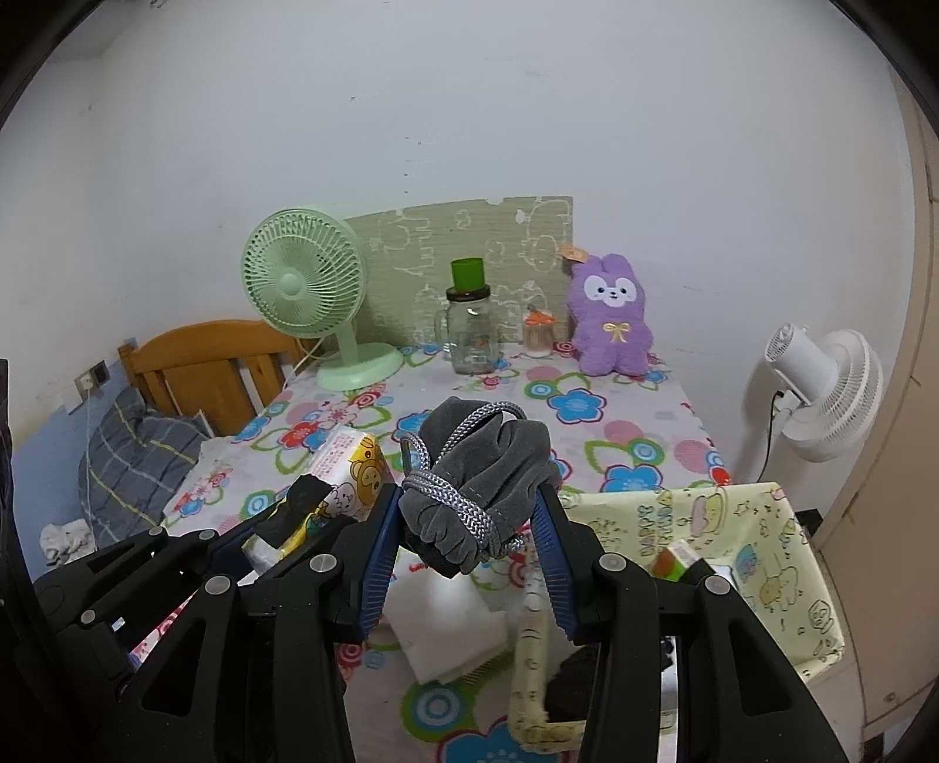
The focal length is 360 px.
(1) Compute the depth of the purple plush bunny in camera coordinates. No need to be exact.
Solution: 22 inches
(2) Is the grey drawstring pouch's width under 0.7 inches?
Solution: no
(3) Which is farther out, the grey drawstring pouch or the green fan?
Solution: the green fan
